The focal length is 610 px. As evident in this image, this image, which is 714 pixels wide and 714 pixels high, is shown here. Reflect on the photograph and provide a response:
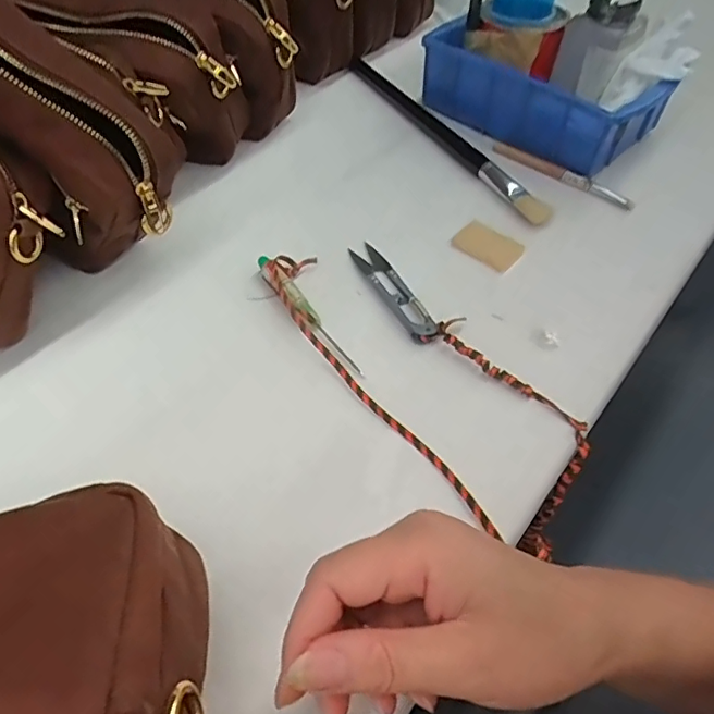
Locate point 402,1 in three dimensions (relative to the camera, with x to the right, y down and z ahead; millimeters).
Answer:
(49, -382, 652)

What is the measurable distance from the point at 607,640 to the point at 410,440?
0.153 metres

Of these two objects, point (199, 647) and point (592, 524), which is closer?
point (199, 647)

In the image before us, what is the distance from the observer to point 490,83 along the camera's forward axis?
1.713 ft

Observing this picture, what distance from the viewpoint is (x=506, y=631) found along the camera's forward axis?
0.204m

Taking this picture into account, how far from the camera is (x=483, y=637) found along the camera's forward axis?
0.203 meters

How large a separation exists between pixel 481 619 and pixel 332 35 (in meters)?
0.551

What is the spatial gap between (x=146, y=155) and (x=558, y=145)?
344 millimetres

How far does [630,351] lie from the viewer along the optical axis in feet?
1.658

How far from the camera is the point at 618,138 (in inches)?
19.97

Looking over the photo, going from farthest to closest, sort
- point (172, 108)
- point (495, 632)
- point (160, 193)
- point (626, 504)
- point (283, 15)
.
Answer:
1. point (626, 504)
2. point (283, 15)
3. point (172, 108)
4. point (160, 193)
5. point (495, 632)

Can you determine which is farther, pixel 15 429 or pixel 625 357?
pixel 625 357

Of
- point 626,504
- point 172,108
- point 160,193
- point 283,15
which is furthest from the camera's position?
point 626,504

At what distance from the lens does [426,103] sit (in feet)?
1.909

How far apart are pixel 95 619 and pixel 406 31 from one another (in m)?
0.697

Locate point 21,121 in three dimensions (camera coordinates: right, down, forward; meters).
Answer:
(-0.173, -0.121, 0.312)

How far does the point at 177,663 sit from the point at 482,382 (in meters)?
0.242

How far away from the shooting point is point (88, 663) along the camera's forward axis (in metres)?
0.169

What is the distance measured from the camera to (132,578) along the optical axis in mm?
193

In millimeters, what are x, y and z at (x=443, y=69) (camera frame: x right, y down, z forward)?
(79, -261, 550)

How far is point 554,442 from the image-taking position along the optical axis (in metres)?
0.359

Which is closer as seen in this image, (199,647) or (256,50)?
(199,647)

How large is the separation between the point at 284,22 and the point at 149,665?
0.470 meters
